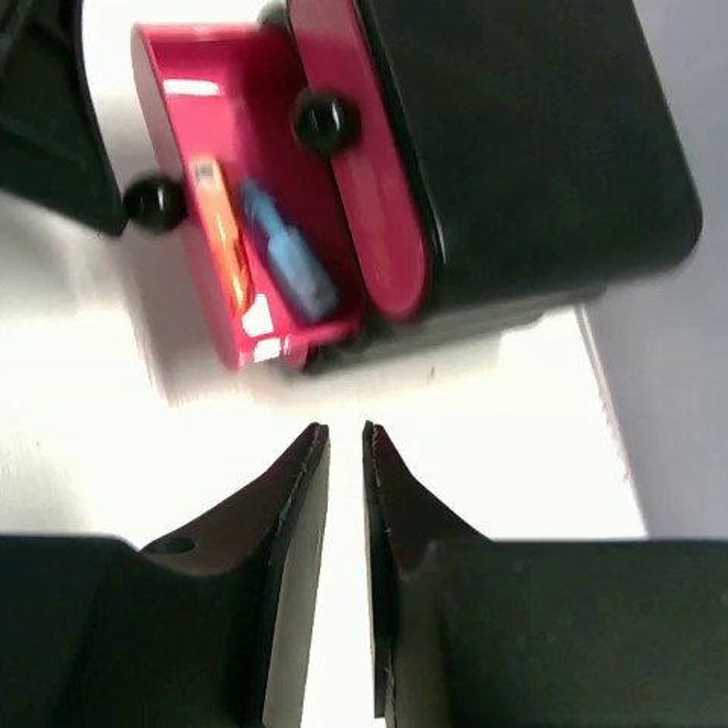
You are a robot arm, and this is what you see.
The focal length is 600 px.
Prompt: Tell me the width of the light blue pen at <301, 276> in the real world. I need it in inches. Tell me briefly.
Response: Side to side, the width of the light blue pen at <301, 276> is about 0.9 inches.

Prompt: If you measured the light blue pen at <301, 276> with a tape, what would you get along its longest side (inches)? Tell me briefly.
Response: Tip to tip, the light blue pen at <301, 276> measures about 3.4 inches.

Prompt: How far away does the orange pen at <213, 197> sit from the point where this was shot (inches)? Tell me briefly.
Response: From where the picture was taken, the orange pen at <213, 197> is about 11.5 inches away.

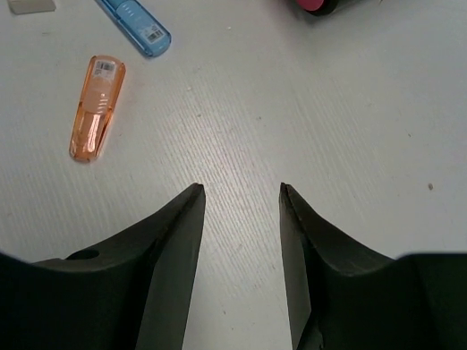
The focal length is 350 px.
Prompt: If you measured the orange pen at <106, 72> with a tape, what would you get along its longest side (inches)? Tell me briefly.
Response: Tip to tip, the orange pen at <106, 72> measures about 3.4 inches.

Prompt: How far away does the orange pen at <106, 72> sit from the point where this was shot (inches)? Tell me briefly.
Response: From where the picture was taken, the orange pen at <106, 72> is about 10.8 inches away.

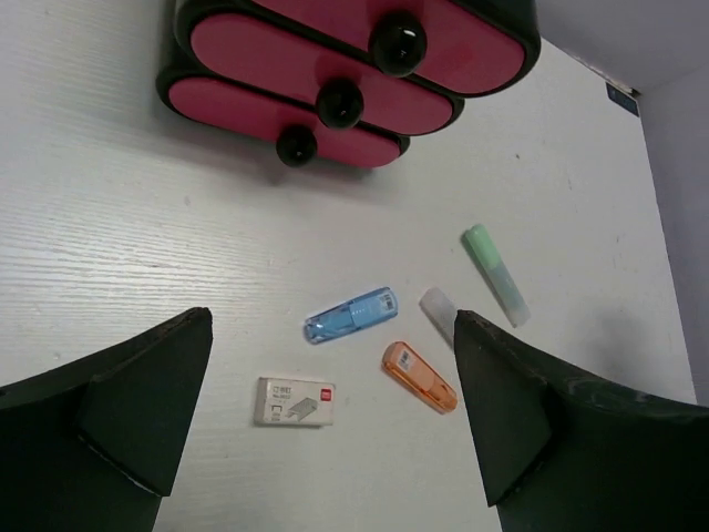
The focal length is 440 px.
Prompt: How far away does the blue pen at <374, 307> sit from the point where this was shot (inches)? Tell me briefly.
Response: From where the picture was taken, the blue pen at <374, 307> is about 14.0 inches away.

